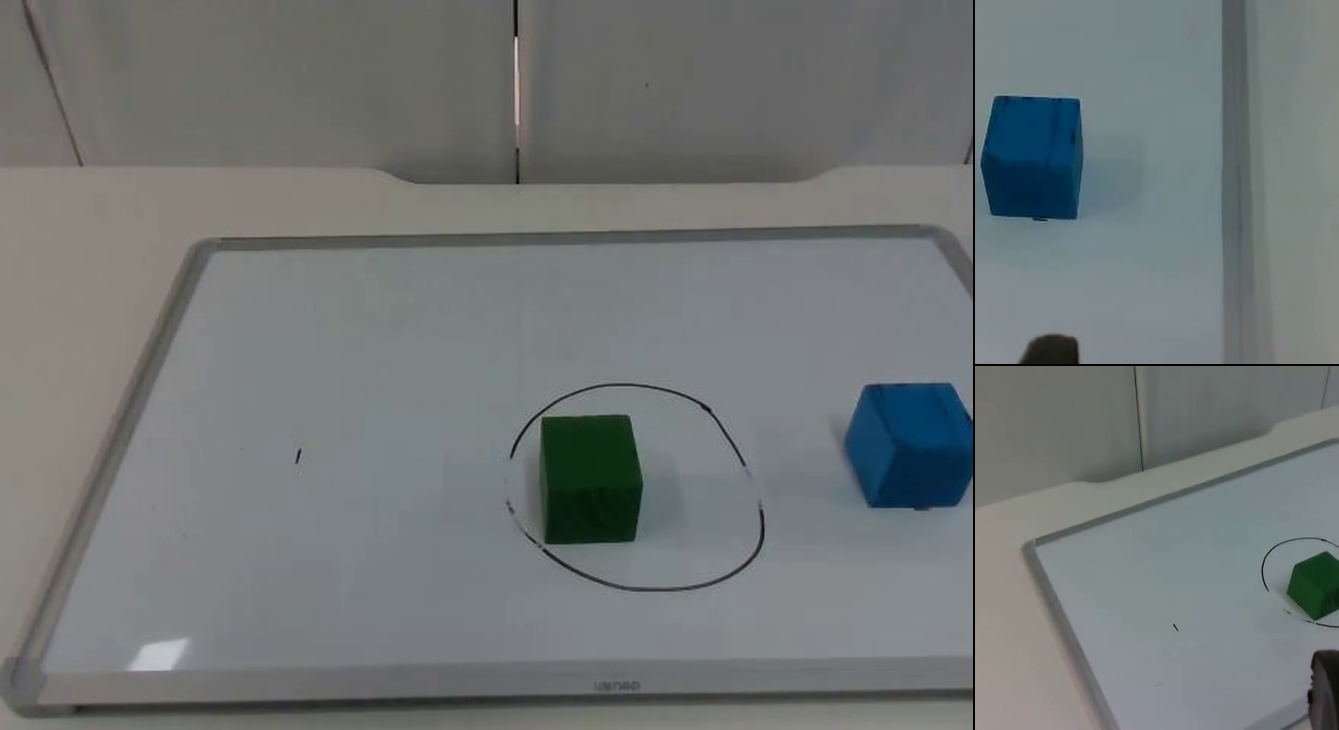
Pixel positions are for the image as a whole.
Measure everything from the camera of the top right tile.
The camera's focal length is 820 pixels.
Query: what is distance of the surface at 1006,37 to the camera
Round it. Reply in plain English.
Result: The surface at 1006,37 lies at roughly 0.57m from the camera.
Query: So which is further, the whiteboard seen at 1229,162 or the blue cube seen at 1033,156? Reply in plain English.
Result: In this photo, of the whiteboard seen at 1229,162 and the blue cube seen at 1033,156, the more distant one is the whiteboard.
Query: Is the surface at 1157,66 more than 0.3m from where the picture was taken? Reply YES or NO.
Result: YES.
